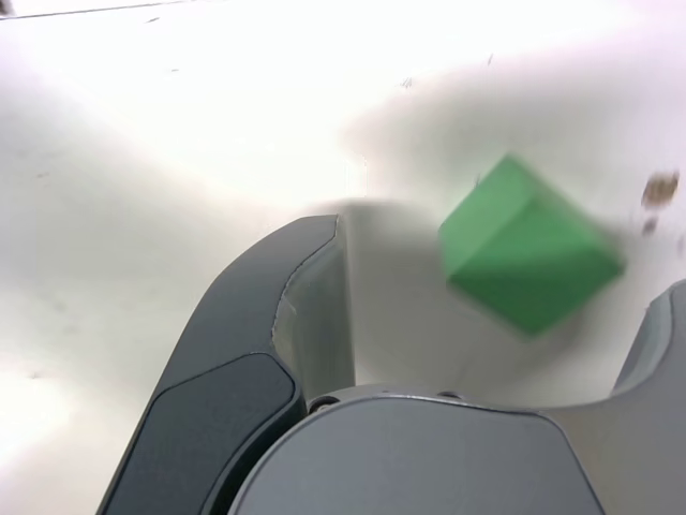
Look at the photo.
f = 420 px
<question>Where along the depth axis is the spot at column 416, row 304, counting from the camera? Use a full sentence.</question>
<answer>The spot at column 416, row 304 sits 19.1cm from the camera.</answer>
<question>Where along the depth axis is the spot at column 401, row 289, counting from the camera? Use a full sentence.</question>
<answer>The spot at column 401, row 289 sits 18.8cm from the camera.</answer>
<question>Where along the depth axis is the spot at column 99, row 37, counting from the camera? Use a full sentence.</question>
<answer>The spot at column 99, row 37 sits 15.2cm from the camera.</answer>
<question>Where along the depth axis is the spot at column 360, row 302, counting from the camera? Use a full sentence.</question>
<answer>The spot at column 360, row 302 sits 19.6cm from the camera.</answer>
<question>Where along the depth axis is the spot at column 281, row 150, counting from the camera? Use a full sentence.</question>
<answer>The spot at column 281, row 150 sits 16.4cm from the camera.</answer>
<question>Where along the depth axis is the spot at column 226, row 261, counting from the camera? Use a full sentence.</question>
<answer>The spot at column 226, row 261 sits 19.7cm from the camera.</answer>
